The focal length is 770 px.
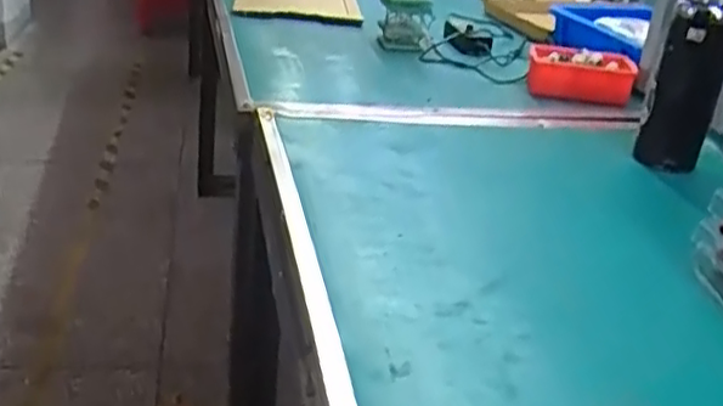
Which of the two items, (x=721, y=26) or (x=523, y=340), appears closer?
(x=523, y=340)

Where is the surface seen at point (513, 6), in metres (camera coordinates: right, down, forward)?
(0.311, -0.403, 1.592)

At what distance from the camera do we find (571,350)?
0.585 m

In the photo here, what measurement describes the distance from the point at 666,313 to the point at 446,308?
0.197m

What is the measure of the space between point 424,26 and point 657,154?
0.511 metres

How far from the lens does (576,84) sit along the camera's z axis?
1119mm

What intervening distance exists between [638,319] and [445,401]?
227mm

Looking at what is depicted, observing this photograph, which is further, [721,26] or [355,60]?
[355,60]

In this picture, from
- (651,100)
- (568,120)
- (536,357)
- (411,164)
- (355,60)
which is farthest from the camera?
(355,60)

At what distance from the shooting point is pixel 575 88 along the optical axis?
3.675ft

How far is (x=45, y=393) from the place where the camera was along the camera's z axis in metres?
1.450

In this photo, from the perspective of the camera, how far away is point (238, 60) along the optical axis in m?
1.365

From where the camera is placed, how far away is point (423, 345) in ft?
1.828

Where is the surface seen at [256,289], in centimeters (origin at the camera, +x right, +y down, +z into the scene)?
(-16.1, 13.4, 119.0)

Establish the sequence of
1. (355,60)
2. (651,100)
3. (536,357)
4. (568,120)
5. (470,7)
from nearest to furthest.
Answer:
(536,357), (651,100), (568,120), (355,60), (470,7)

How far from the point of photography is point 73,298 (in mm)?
1653

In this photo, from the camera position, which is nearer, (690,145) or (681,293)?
(681,293)

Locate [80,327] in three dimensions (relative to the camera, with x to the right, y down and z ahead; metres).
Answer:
(-0.584, 0.259, 1.593)

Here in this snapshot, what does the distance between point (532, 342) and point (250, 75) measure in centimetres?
86.8

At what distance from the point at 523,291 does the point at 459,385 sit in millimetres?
156

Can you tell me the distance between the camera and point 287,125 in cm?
90.5

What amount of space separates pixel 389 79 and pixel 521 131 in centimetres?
32.3

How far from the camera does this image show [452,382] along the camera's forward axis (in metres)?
0.520
